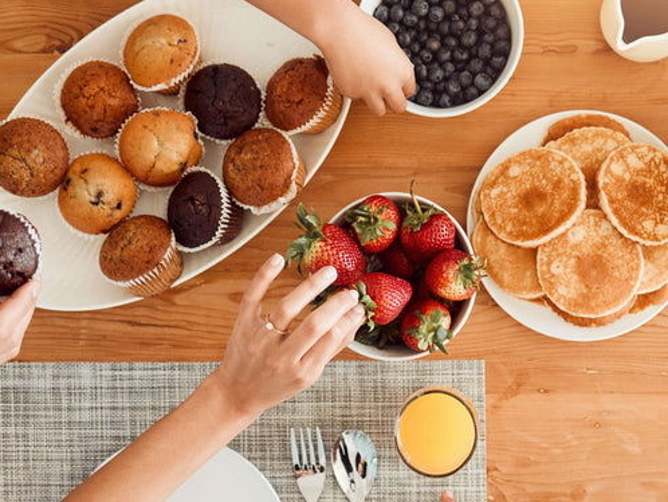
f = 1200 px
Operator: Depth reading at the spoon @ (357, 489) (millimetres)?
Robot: approximately 1078 millimeters
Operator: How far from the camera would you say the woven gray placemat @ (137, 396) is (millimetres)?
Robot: approximately 1105 millimeters
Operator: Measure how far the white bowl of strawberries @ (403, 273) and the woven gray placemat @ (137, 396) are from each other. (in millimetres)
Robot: approximately 272 millimeters
